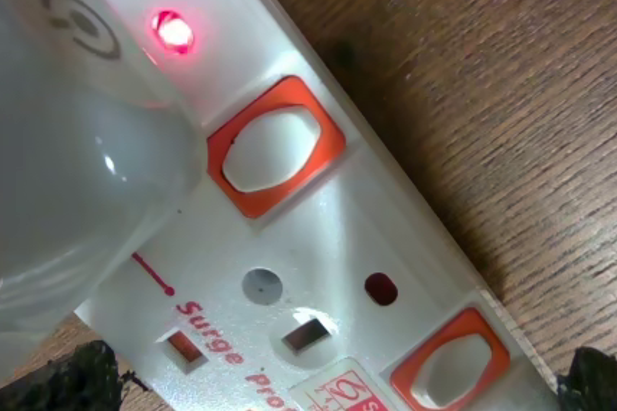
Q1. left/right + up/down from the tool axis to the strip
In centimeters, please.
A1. left by 0.4 cm, up by 1.6 cm

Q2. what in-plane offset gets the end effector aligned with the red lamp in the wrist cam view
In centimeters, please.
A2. left by 2.6 cm, up by 6.4 cm

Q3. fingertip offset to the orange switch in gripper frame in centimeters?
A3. left by 1.1 cm, up by 4.6 cm, forward by 0.2 cm

